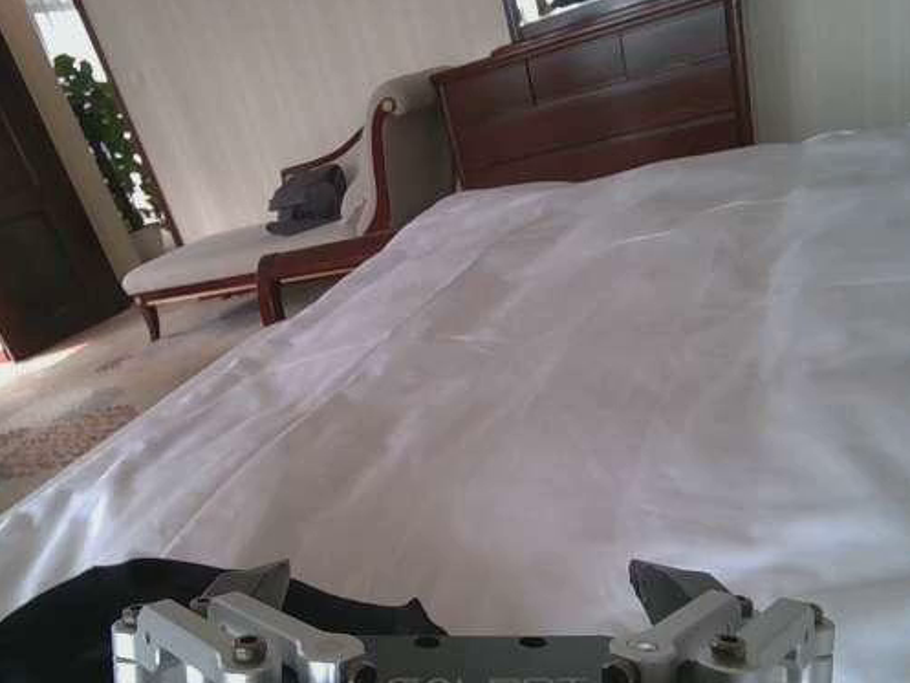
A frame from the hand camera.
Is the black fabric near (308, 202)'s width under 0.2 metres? no
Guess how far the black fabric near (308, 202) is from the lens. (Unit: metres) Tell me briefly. Looks like 3.31 metres.
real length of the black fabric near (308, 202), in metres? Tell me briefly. 0.36 metres, roughly.
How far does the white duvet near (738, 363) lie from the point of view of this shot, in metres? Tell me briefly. The camera is 0.54 metres from the white duvet near (738, 363).
